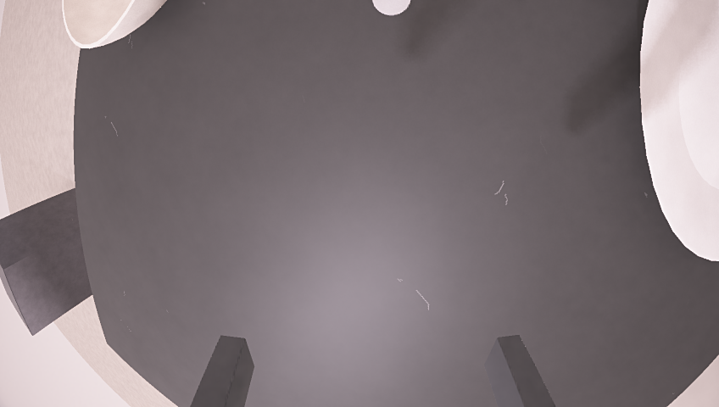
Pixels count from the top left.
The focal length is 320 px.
Relative move from jaws to the spot at pixel column 444, row 181? Answer: The move is 4.5 cm right, 2.4 cm up and 9.8 cm forward.
How far would my fingertips travel in a straight line to get to the spot at pixel column 640, row 381? Answer: Approximately 27.6 cm.
If I wanted my jaws lined up with the spot at pixel column 627, row 299, how far would I slide sideways? Answer: Just about 18.2 cm right.
How far ahead of the fingertips, along the gripper's axis, is the spot at pixel column 627, row 299? Answer: Roughly 4.8 cm.
